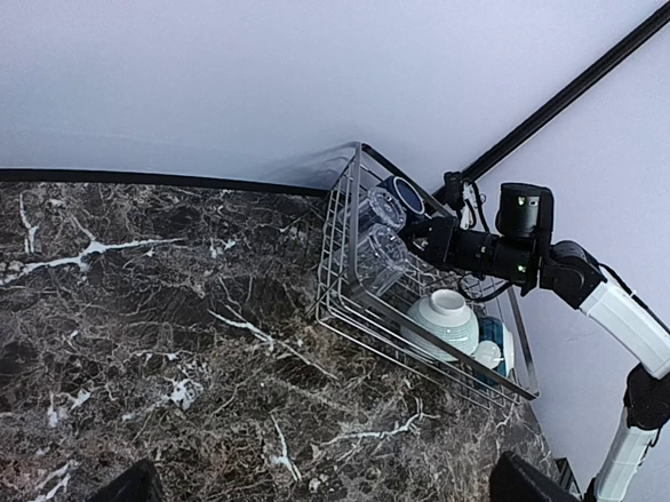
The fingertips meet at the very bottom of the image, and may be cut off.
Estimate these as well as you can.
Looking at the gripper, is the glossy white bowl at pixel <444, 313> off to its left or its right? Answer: Confirmed: right.
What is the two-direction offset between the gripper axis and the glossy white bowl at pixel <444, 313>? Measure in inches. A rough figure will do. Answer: Aligning the claw with the glossy white bowl at pixel <444, 313> in the gripper frame takes 6 inches right and 6 inches down.
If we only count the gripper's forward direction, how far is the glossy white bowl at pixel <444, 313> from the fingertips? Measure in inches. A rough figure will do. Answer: The glossy white bowl at pixel <444, 313> is 14 inches ahead.
